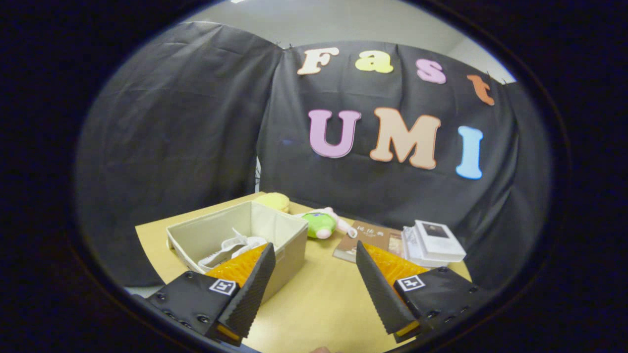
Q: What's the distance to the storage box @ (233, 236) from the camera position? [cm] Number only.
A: 38.4
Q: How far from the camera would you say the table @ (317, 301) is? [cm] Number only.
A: 27.0
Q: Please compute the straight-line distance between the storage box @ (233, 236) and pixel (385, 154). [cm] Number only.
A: 78.9
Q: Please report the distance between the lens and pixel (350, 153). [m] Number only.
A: 0.870
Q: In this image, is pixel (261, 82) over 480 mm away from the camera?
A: Yes.
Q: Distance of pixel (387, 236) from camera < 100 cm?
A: Yes.
